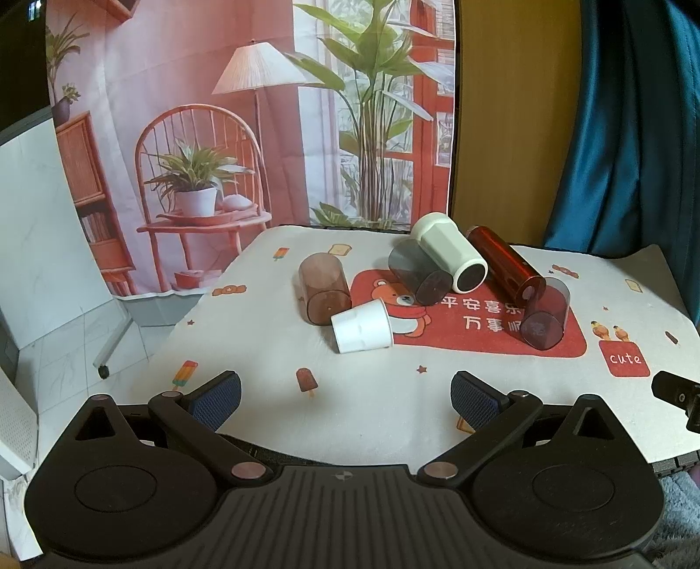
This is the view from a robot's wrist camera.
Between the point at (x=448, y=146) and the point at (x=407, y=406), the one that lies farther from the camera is the point at (x=448, y=146).
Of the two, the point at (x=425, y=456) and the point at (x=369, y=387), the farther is the point at (x=369, y=387).
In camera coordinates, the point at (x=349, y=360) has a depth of 400 mm.
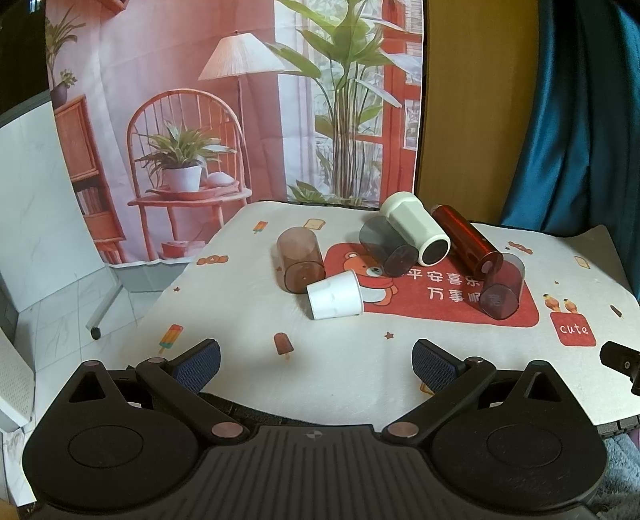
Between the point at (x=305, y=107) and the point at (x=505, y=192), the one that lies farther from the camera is the point at (x=305, y=107).
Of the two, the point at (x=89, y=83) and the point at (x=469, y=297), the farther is the point at (x=89, y=83).
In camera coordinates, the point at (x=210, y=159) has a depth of 799 mm.
